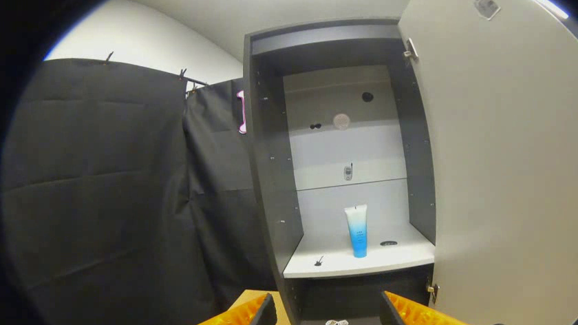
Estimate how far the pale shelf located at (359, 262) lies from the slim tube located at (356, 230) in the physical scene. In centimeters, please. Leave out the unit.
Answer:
8.1
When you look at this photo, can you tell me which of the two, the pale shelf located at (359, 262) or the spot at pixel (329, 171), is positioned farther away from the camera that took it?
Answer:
spot at pixel (329, 171)
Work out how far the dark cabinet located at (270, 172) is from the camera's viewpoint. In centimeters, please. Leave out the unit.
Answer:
46.7
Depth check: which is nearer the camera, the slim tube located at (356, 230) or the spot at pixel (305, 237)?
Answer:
slim tube located at (356, 230)
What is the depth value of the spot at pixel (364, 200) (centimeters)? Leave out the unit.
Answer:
60.9
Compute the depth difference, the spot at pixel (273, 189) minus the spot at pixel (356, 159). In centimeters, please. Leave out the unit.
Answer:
-15.3
